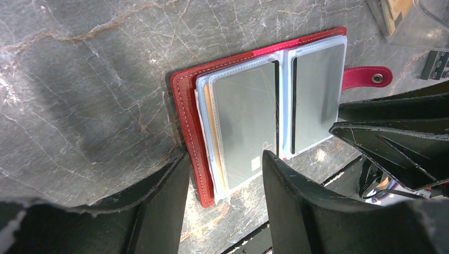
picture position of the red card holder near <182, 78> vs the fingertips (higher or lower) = higher
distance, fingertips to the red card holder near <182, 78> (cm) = 6
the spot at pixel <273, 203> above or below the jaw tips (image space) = below
